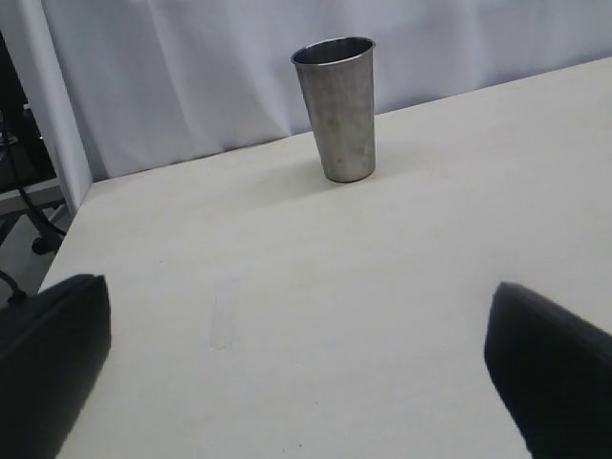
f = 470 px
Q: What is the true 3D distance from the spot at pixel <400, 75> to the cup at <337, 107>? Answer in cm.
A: 23 cm
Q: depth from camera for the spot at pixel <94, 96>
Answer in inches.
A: 25 in
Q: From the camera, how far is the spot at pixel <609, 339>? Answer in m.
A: 0.08 m
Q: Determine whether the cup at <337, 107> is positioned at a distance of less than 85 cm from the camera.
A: yes
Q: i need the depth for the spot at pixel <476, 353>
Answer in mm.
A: 320 mm
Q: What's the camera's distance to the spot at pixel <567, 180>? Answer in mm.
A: 465 mm
